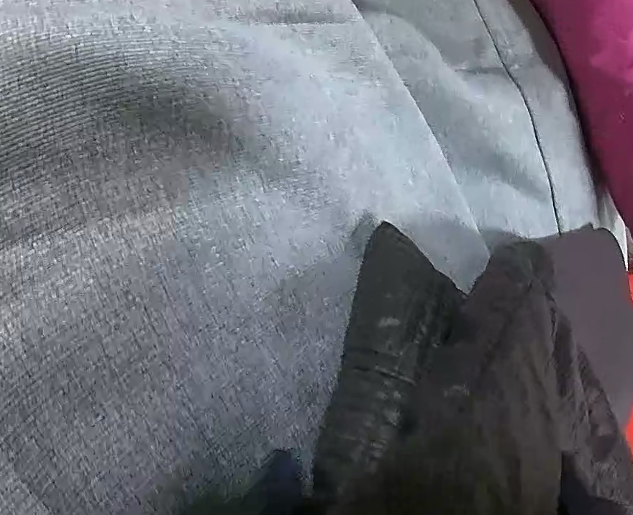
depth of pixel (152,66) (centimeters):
11.5
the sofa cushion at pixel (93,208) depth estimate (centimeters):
9.7
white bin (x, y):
not visible
